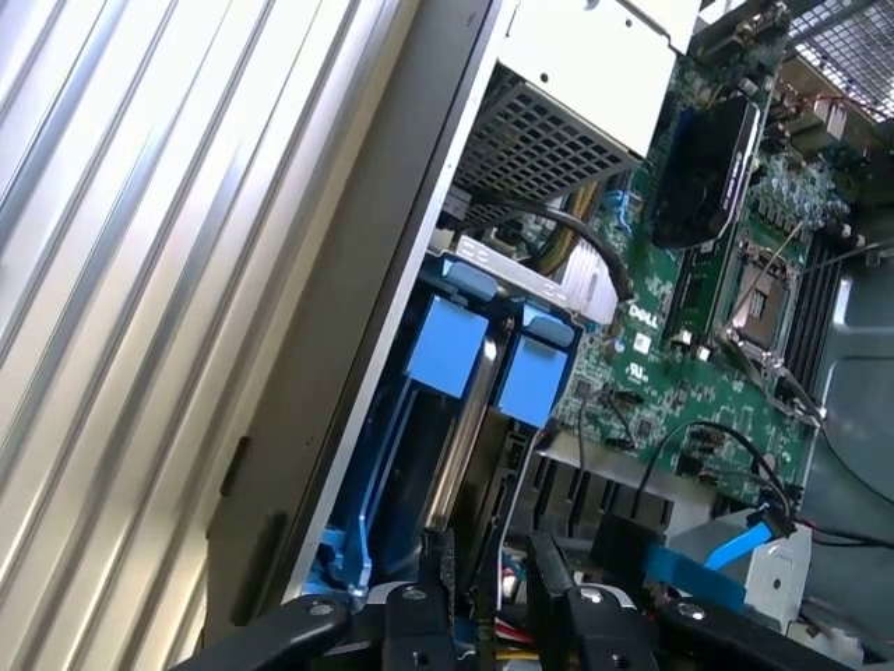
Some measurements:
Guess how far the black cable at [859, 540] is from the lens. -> The black cable at [859, 540] appears at a camera distance of 37.8 centimetres.
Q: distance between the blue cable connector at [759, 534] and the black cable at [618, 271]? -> Between the blue cable connector at [759, 534] and the black cable at [618, 271], the distance is 13.9 centimetres.
